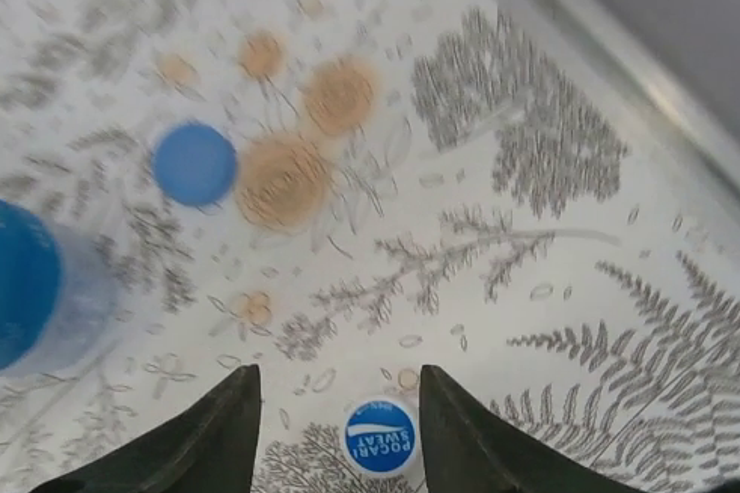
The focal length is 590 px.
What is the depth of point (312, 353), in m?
0.228
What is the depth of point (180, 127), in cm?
23.4
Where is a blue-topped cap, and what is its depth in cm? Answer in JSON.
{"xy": [195, 159], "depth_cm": 23.3}
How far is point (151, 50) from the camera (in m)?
0.253
